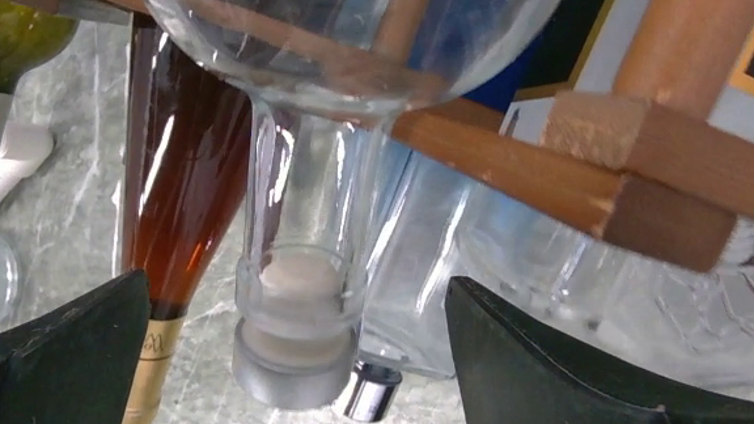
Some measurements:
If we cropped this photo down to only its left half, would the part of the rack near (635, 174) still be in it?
No
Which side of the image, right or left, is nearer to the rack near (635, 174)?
Right
